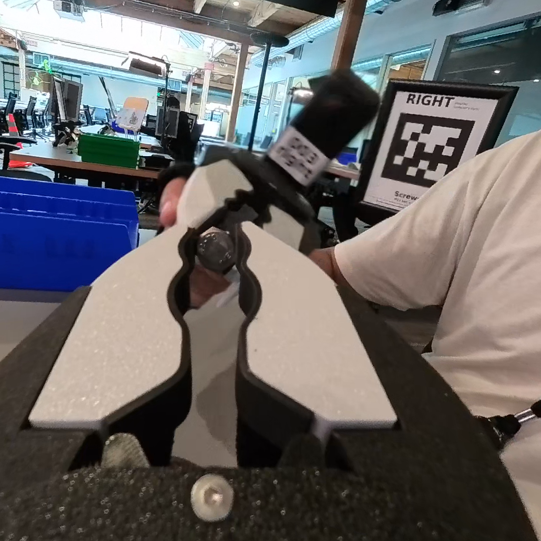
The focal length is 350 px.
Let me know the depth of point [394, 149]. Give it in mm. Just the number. 883
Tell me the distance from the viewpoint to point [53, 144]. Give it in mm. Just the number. 1876
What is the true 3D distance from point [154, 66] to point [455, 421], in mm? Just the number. 2913
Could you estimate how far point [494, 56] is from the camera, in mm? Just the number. 3994
